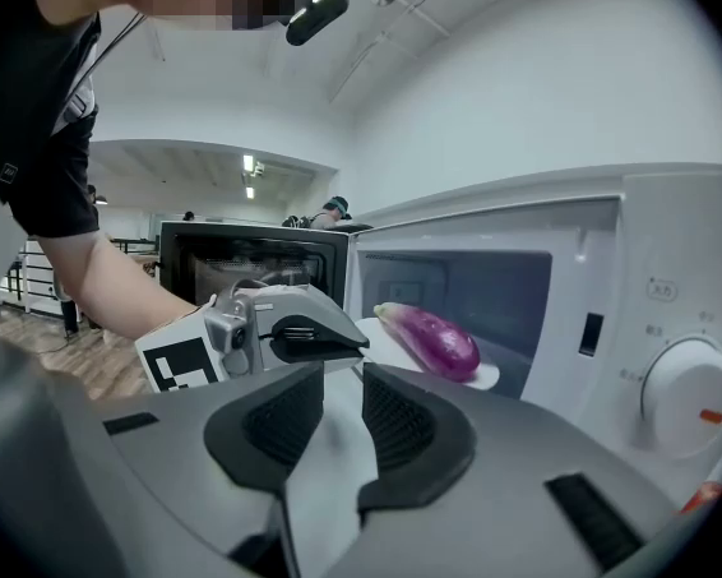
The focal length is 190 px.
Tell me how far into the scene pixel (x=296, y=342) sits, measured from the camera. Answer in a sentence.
The distance between the camera and pixel (x=296, y=342) comes out to 182 millimeters.
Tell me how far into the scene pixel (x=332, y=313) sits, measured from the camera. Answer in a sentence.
The distance between the camera and pixel (x=332, y=313) comes out to 172 millimeters.
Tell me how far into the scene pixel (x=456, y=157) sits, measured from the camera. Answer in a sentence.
The distance between the camera and pixel (x=456, y=157) comes out to 1090 millimeters.
